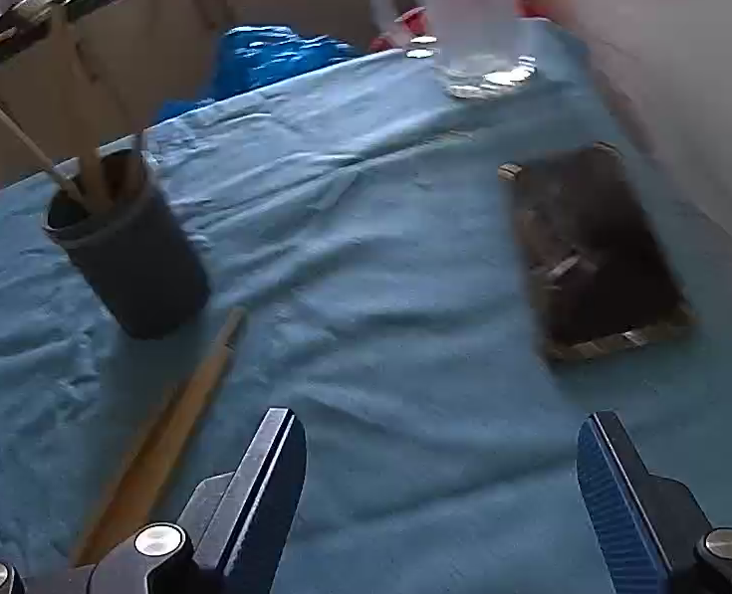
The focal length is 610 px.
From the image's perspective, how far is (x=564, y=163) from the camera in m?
0.38

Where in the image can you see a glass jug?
(460, 14)

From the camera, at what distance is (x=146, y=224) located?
354 mm

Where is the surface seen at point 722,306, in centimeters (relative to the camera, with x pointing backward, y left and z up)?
(-27.4, -18.0, -0.7)

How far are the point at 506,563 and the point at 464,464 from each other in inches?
2.09

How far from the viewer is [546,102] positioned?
0.45 meters

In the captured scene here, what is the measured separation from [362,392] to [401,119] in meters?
0.26

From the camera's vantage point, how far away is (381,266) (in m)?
0.38

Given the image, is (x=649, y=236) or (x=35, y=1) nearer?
(x=649, y=236)

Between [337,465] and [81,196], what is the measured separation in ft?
0.80

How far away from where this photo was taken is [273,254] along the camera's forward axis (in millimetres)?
419

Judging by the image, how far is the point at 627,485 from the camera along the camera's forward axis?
0.294 ft

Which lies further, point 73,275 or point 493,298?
point 73,275

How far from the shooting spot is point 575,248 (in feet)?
1.07

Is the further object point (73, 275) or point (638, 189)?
point (73, 275)

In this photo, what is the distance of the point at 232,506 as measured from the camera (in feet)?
0.30

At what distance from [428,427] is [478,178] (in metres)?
0.19

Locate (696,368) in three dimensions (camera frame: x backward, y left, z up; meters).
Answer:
(-0.257, -0.154, -0.036)
